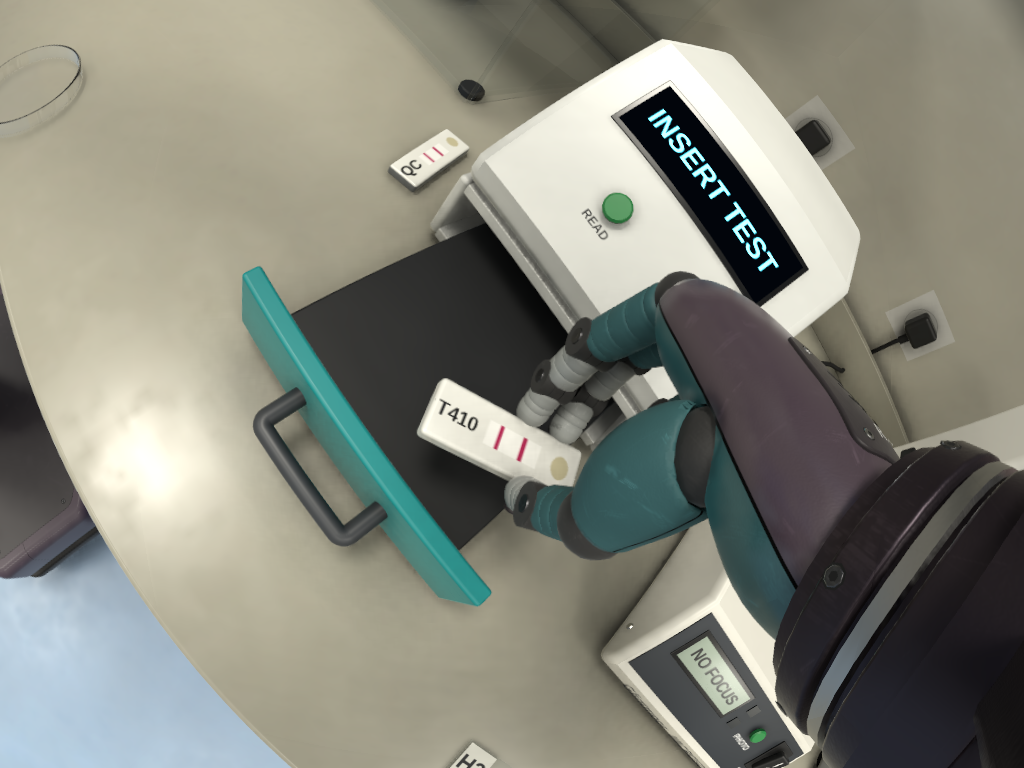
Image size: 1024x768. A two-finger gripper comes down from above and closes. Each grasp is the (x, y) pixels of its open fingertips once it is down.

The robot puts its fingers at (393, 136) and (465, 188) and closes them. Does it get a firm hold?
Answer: Yes

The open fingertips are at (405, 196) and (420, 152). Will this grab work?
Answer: No

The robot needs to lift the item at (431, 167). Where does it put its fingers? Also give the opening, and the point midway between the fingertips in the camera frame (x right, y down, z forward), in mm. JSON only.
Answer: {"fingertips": [[405, 142], [453, 182]], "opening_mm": 47, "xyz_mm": [-59, -159, 318]}

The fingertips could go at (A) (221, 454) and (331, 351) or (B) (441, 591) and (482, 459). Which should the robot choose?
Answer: A

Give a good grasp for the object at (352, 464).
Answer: [[268, 504], [372, 430]]

